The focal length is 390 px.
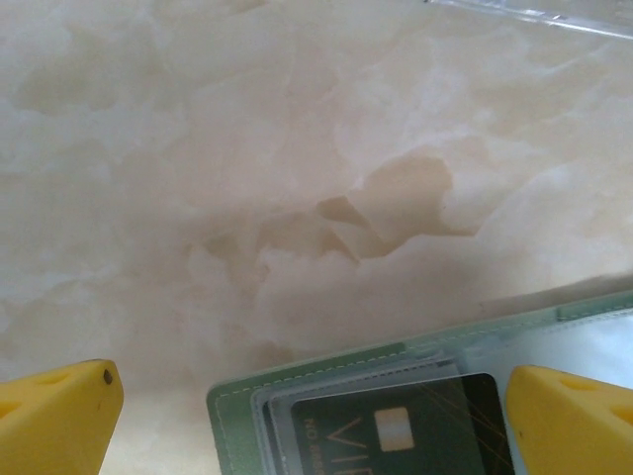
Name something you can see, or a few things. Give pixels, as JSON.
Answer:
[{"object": "clear sleeve", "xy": [272, 403]}]

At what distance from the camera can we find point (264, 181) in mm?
118

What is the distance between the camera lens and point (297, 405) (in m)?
0.11

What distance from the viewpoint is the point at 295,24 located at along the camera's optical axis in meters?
0.12

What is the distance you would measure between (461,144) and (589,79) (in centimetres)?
4.1

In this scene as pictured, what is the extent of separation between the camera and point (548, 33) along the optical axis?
11.3cm

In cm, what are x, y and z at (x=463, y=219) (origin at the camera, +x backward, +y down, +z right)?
(-11.4, -0.6, 4.5)

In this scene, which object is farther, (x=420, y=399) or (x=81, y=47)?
(x=81, y=47)

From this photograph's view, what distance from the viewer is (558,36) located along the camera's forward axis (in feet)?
0.37

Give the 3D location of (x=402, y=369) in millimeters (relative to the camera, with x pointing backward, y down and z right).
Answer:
(-104, 35, 25)

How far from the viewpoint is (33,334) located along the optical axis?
12.3 cm

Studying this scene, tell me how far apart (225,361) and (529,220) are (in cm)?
9.9

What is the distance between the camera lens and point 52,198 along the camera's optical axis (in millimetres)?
124

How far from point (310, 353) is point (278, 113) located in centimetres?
7.3

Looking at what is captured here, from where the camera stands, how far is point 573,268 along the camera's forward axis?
111mm

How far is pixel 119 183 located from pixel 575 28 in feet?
0.47
